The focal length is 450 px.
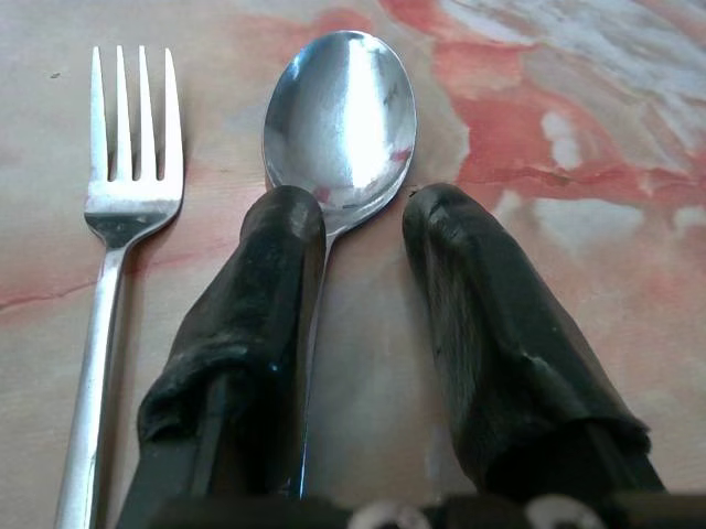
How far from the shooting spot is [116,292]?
0.097 meters

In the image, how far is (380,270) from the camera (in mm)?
107

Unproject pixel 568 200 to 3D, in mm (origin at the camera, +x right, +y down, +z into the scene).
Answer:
(65, -17, 131)

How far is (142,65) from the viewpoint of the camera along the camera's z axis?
0.424 feet

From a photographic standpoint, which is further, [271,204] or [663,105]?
[663,105]

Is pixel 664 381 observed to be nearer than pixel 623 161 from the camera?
Yes

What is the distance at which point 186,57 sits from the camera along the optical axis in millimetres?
140

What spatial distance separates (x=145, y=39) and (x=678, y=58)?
0.666ft

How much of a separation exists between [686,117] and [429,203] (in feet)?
0.403

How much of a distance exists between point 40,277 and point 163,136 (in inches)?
1.89

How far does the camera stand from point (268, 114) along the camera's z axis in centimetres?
13.0

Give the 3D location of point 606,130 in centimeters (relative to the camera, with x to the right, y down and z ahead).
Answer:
(8.7, -4.4, 14.9)

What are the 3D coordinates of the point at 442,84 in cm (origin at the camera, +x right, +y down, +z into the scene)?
(3.2, -5.9, 14.9)

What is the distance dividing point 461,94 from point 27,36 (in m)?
0.140

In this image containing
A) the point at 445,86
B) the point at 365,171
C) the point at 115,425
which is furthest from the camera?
the point at 445,86

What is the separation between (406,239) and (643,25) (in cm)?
16.1

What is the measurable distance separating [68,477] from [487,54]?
17.5cm

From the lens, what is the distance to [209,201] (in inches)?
4.48

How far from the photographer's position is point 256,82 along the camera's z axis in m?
0.136

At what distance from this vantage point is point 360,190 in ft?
0.409

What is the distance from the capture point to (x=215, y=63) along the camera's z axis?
140mm

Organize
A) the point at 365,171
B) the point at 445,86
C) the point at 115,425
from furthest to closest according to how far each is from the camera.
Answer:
the point at 445,86
the point at 365,171
the point at 115,425

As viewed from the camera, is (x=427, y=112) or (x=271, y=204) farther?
(x=427, y=112)
